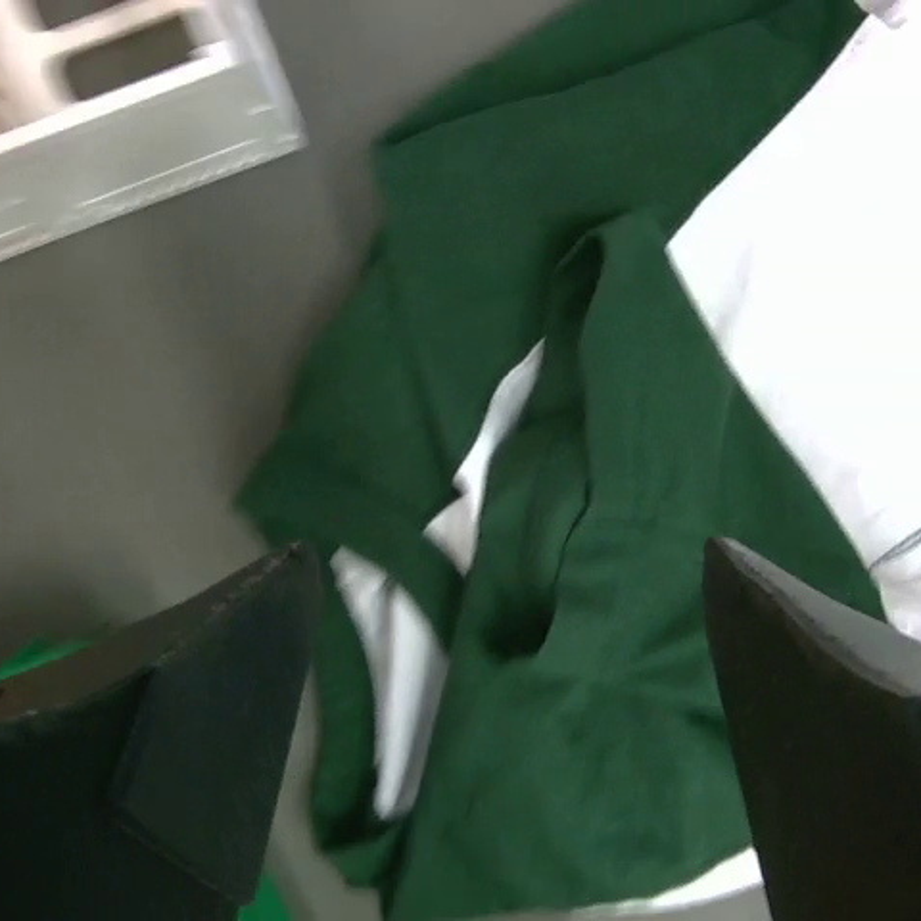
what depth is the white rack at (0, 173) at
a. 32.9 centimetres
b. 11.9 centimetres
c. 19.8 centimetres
c.
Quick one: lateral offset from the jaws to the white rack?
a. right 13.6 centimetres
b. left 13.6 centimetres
b.
